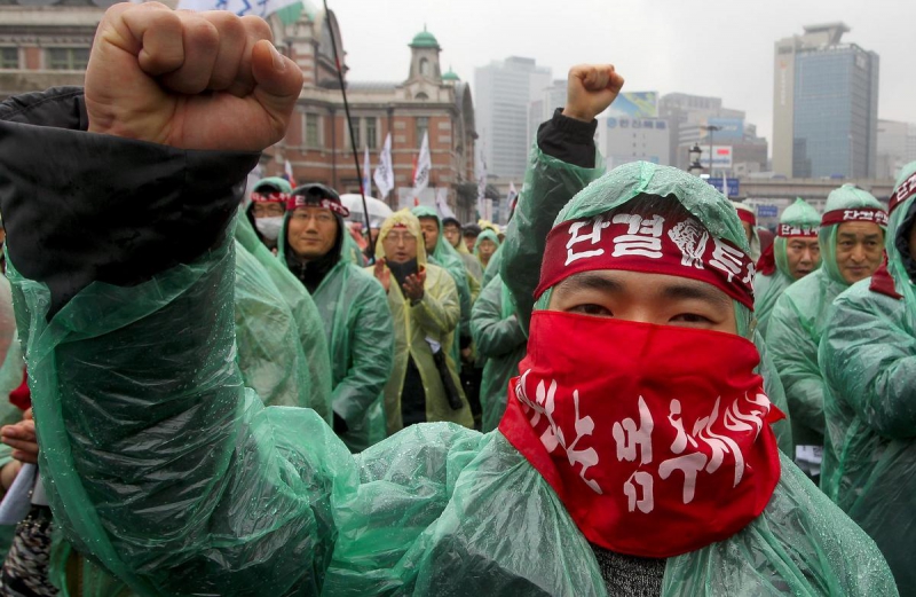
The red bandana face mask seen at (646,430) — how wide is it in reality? The red bandana face mask seen at (646,430): about 21.8 cm.
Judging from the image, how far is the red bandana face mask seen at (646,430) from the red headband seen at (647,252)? I'd say 13.8 cm.
